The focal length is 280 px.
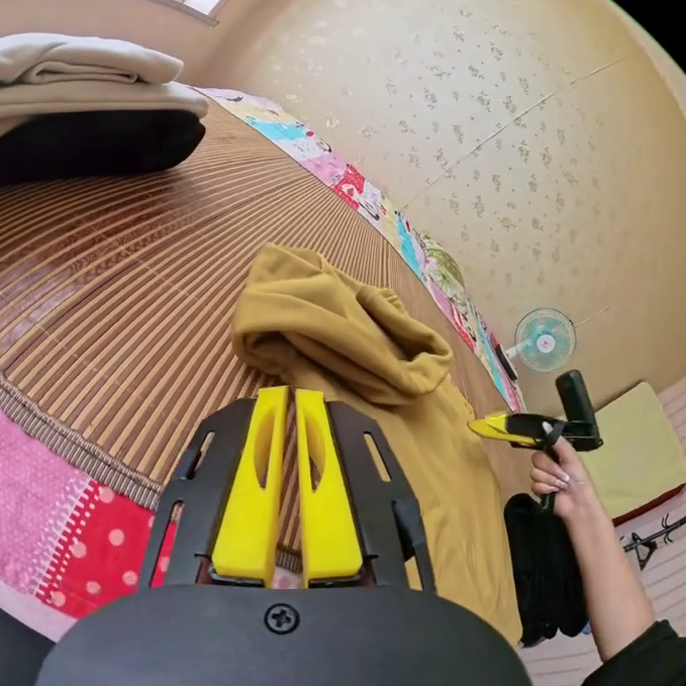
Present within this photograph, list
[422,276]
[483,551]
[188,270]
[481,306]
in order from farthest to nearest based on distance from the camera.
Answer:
[481,306], [422,276], [483,551], [188,270]

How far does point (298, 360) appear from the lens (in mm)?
256

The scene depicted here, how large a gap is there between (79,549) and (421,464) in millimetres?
348

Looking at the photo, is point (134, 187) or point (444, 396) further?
point (444, 396)

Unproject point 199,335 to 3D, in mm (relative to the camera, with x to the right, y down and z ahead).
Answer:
(-114, -9, 211)

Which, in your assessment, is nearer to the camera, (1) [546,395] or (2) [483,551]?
(2) [483,551]

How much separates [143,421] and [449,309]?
1.262m

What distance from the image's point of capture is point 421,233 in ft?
5.587

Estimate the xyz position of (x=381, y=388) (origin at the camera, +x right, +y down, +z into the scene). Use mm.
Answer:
(40, 45, 290)

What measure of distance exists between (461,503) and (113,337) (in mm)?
465

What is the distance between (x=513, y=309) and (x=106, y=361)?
2.199 m

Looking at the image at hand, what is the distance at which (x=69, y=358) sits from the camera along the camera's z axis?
0.412 ft

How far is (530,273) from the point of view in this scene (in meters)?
1.703

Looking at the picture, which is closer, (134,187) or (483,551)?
(134,187)

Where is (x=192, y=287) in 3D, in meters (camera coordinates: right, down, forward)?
(-0.134, -0.055, 0.237)

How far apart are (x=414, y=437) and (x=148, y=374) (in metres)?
0.310

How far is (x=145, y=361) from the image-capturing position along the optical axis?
0.165m

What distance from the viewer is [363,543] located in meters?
0.061

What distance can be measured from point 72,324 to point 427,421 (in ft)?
1.392

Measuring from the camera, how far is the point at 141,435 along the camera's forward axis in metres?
0.135

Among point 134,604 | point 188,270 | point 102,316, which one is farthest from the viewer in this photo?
point 188,270

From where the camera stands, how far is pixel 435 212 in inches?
63.77

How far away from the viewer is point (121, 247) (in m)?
0.201
